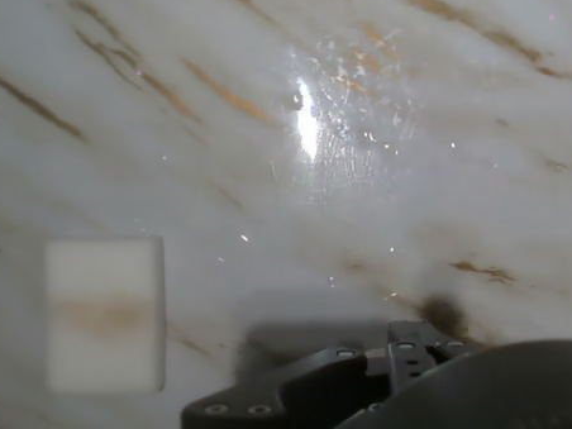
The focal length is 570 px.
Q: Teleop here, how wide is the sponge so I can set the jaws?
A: 0.069 metres.
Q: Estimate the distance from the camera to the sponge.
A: 0.358 metres.
